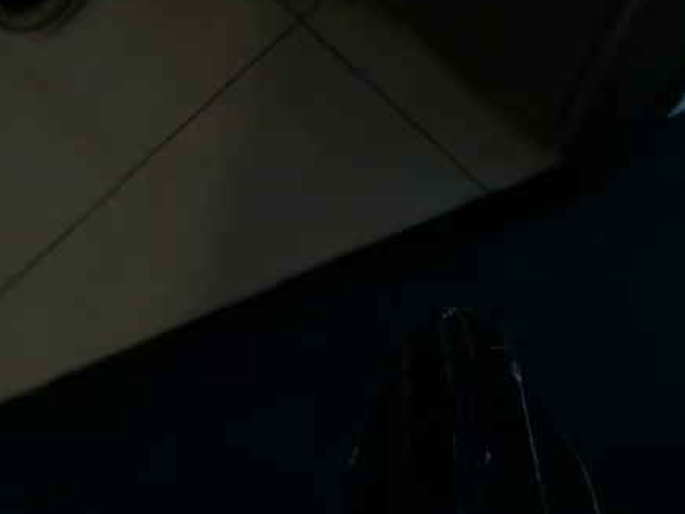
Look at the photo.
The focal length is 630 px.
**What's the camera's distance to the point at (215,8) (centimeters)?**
83.2 centimeters

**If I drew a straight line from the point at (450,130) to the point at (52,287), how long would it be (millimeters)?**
494 millimeters

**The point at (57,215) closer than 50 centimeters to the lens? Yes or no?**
no

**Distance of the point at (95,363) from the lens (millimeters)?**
741 millimeters

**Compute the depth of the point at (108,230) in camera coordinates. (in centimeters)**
78.1 centimeters

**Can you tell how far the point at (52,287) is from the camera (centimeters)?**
77.2 centimeters

